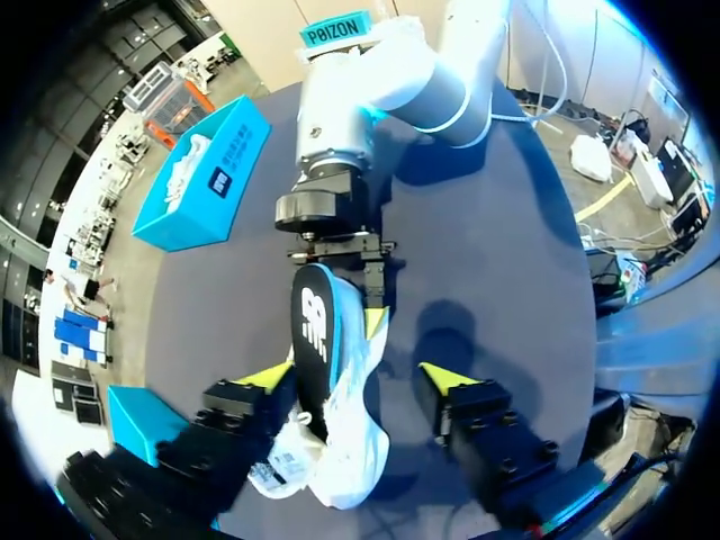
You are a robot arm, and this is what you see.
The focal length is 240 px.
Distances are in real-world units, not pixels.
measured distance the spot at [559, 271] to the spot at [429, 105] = 27.0cm
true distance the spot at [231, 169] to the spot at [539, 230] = 59.1cm
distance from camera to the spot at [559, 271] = 24.1cm
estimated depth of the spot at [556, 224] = 25.9cm
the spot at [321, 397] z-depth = 18.4cm
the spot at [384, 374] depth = 27.6cm
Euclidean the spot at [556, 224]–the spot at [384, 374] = 33.1cm
